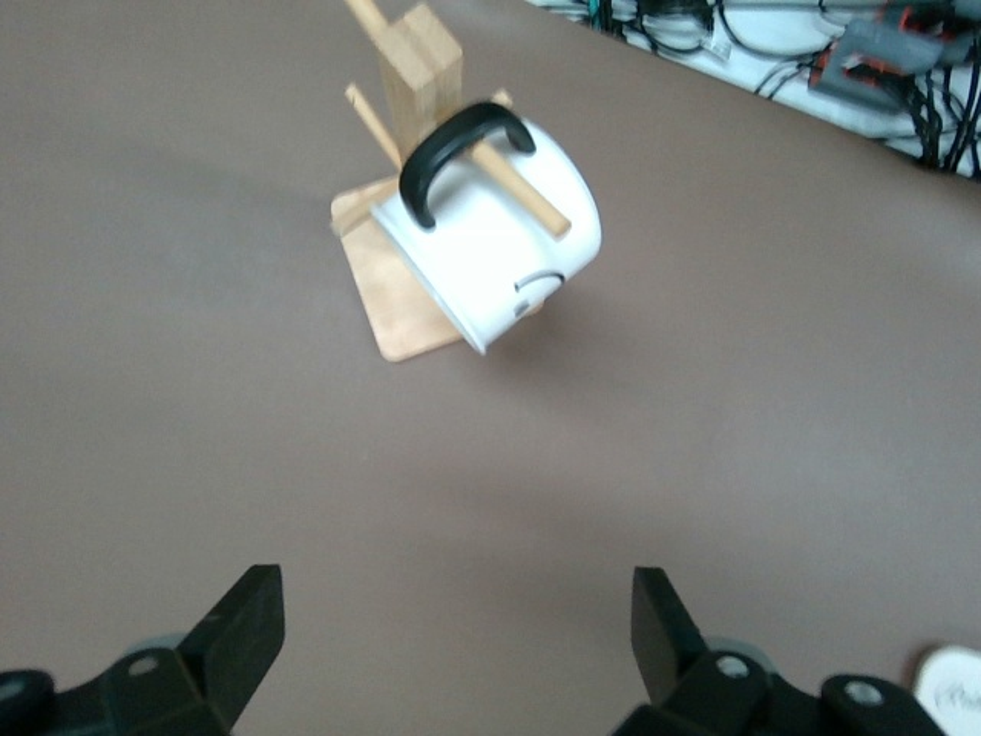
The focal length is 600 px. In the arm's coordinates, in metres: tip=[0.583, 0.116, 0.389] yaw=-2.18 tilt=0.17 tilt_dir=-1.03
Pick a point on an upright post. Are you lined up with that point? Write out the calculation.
Upright post: at (420, 63)
Spot straight below the gripper: (457, 470)
Error right in the image ~ -0.011 m
Error up in the image ~ 0.186 m
Image right, in the arm's axes = (cos(yaw), sin(yaw)) = (cos(-2.18), sin(-2.18)) = (-0.572, -0.820)
Image up, in the arm's axes = (-sin(yaw), cos(yaw)) = (0.820, -0.572)
Move = error right * image right + error up * image up = -0.011 * (-0.572, -0.820) + 0.186 * (0.820, -0.572) = (0.159, -0.097) m
Goal = tip + move = (0.583, 0.116) + (0.159, -0.097) = (0.742, 0.019) m
Distance to move = sqrt(0.159**2 + (-0.097)**2) = 0.186 m
Lined up (within 0.02 m)? 0.186 >= 0.02, so no
